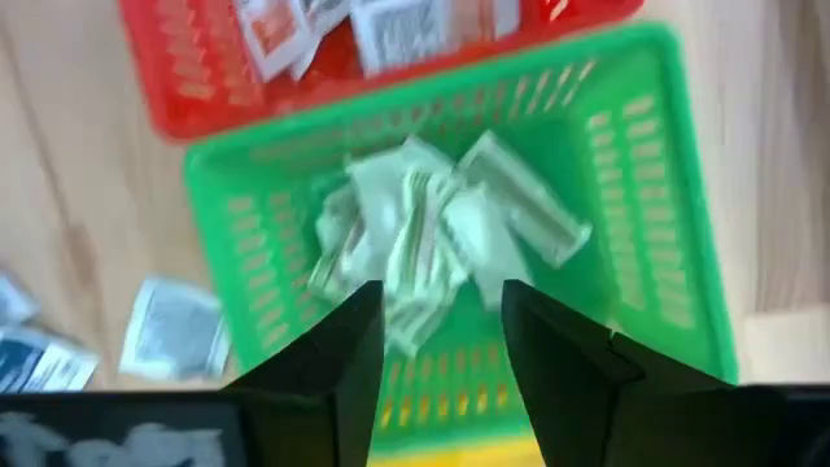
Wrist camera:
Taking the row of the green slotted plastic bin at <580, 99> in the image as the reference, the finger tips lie below it.
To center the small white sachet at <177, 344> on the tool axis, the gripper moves 0.13 metres to the left and 0.07 metres down.
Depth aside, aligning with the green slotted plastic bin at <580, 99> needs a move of 0.05 metres to the right and 0.05 metres up.
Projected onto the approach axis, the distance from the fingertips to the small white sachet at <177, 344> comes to 0.07 metres.
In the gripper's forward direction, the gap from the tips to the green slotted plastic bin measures 0.07 metres.
